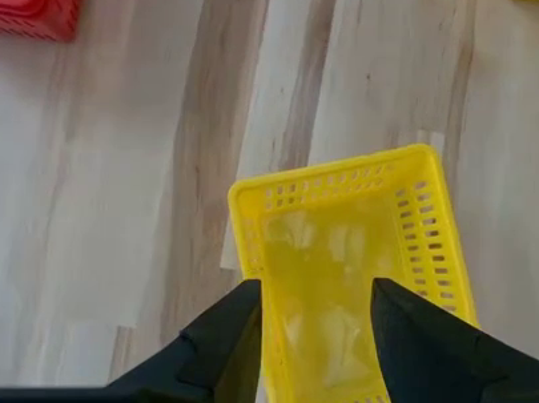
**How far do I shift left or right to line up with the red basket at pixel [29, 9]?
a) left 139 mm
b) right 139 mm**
a

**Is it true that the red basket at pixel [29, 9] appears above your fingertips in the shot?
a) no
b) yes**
b

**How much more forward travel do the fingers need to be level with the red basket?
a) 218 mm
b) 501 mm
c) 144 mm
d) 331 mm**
c

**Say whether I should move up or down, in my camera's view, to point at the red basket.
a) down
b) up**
b

